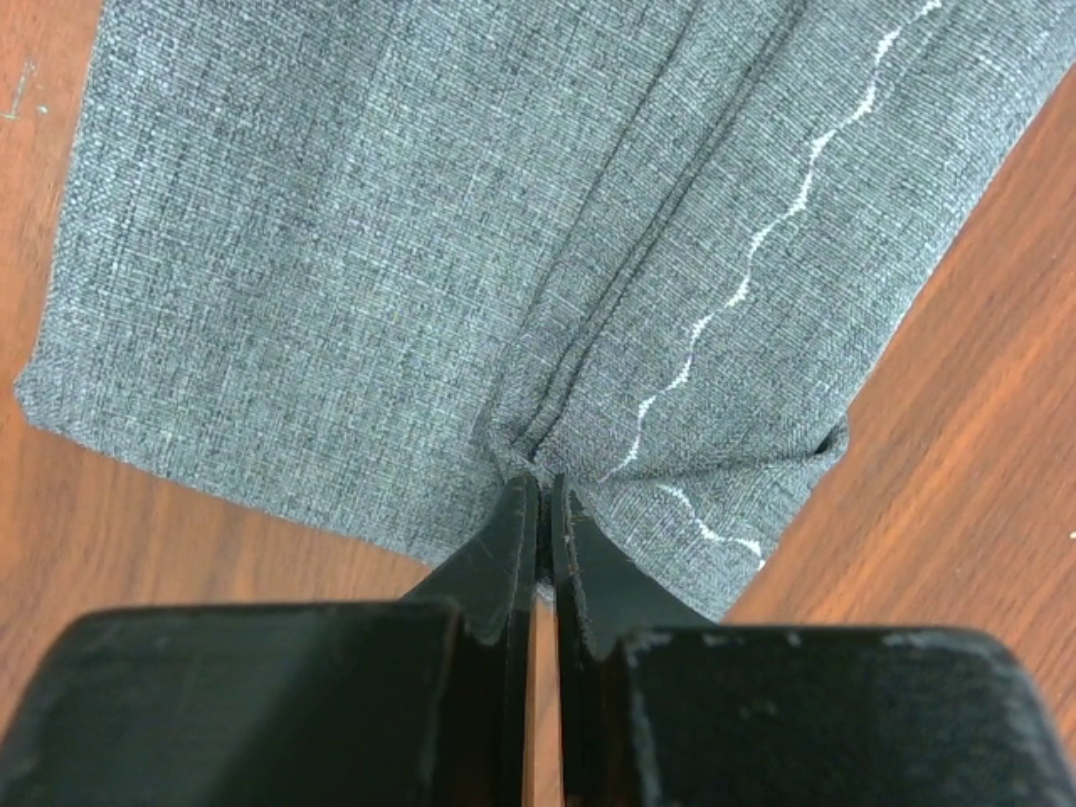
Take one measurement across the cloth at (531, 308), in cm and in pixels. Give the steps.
Real size ≈ 18.7 cm
Endpoints: (47, 308), (907, 308)
Size in pixels = 907 - 47 = 860 px
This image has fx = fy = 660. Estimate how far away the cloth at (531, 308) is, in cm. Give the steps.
Depth = focal length × real size / size in pixels = 660 × 18.7 / 860 = 14.4 cm
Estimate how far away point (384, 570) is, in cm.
17.7
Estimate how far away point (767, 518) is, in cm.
16.5
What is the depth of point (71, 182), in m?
0.130
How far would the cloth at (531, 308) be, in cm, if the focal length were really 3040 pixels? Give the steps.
Depth = focal length × real size / size in pixels = 3040 × 18.7 / 860 = 66.1 cm
